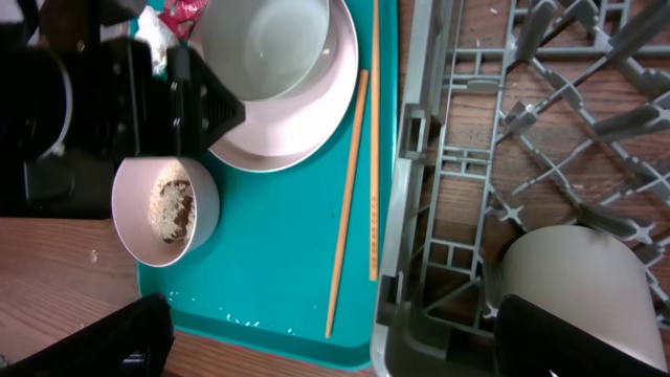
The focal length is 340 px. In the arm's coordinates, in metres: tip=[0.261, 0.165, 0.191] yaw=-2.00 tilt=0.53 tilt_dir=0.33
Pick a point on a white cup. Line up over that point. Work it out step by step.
White cup: pixel (571, 283)
Where the gripper would land: (399, 242)
Error right in the image ≈ 0.085 m
Error up in the image ≈ -0.018 m
Image right, in the arm's axes = (cos(yaw), sin(yaw)) = (cos(-2.00), sin(-2.00)) = (-0.416, -0.909)
Image up, in the arm's axes = (-sin(yaw), cos(yaw)) = (0.909, -0.416)
Move = error right × image right + error up × image up = 0.085 × (-0.416, -0.909) + (-0.018) × (0.909, -0.416) = (-0.052, -0.070) m
Target = tip + move = (0.261, 0.165) + (-0.052, -0.070) = (0.209, 0.095) m
Length of the move = √((-0.052)² + (-0.070)²) = 0.087 m
Lined up before the move (within 0.02 m)? 0.087 ≥ 0.02, so no
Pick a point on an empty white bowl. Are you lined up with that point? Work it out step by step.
Empty white bowl: pixel (266, 47)
Where the gripper would land: (399, 242)
Error right in the image ≈ -0.150 m
Error up in the image ≈ 0.156 m
Image right, in the arm's axes = (cos(yaw), sin(yaw)) = (cos(-2.00), sin(-2.00)) = (-0.416, -0.909)
Image up, in the arm's axes = (-sin(yaw), cos(yaw)) = (0.909, -0.416)
Move = error right × image right + error up × image up = -0.150 × (-0.416, -0.909) + 0.156 × (0.909, -0.416) = (0.204, 0.071) m
Target = tip + move = (0.261, 0.165) + (0.204, 0.071) = (0.465, 0.236) m
Length of the move = √(0.204² + 0.071²) = 0.216 m
Lined up (within 0.02 m)? 0.216 ≥ 0.02, so no
